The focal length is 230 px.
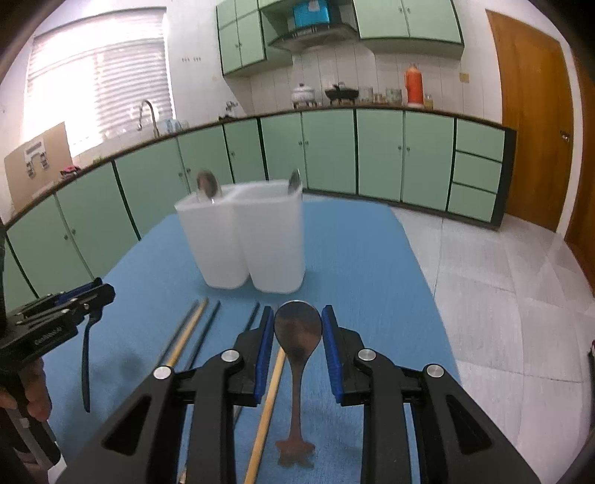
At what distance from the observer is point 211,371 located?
2.51 inches

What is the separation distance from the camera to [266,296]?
0.927ft

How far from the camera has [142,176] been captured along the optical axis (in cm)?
117.4

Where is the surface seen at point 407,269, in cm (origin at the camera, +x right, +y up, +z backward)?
(15.3, -2.1, -29.4)

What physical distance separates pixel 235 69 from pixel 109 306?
8.291ft

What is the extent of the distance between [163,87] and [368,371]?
2.433 m

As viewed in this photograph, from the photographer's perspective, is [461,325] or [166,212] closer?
[461,325]

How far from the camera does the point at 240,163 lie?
187.0 cm

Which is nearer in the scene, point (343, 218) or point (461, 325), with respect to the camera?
point (343, 218)

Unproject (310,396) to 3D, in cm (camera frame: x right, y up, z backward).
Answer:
(1.1, -12.2, -17.1)

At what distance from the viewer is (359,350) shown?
77mm

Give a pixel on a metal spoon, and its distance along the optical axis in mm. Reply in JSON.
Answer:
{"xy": [298, 335], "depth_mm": 111}

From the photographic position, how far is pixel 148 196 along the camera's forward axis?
49.39 inches

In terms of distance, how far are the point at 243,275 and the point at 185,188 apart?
1472 mm

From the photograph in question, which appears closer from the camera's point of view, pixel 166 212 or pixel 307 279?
pixel 307 279

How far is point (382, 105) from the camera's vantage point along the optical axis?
126.5cm

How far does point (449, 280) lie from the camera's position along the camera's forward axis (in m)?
0.955

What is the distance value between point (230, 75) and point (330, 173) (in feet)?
5.561
